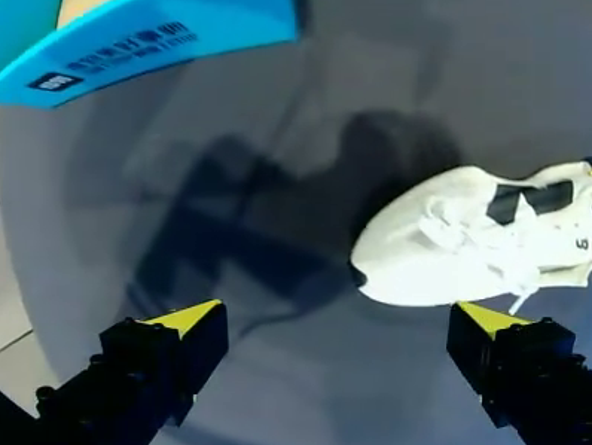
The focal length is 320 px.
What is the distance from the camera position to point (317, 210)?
0.29m

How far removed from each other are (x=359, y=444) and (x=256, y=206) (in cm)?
35.7

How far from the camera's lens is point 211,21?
0.658ft

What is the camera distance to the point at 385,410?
33.8 cm

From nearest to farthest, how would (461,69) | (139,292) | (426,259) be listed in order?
(426,259) → (461,69) → (139,292)

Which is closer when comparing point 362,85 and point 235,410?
point 362,85

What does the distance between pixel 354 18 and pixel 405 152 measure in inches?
5.43

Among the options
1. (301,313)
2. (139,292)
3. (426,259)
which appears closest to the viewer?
(426,259)

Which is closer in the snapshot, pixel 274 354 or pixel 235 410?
pixel 274 354

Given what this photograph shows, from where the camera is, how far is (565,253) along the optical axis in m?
0.17

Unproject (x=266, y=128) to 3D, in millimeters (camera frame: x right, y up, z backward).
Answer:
(-28, 86, -283)

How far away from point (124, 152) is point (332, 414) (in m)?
0.40

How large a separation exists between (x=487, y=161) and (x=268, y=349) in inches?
11.99

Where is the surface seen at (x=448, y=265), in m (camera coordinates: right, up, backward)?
(0.110, -0.034, -0.210)

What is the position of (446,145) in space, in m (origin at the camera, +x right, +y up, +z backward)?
(0.138, 0.070, -0.259)

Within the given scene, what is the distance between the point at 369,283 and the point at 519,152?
0.649 ft

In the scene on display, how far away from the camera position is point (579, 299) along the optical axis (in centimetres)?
26.6

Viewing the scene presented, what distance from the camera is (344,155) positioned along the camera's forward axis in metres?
0.28

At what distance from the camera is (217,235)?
1.036 feet

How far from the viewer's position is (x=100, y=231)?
0.34m

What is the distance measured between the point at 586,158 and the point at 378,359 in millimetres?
329

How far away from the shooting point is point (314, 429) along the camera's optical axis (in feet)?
1.19

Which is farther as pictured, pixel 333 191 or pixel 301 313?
pixel 301 313
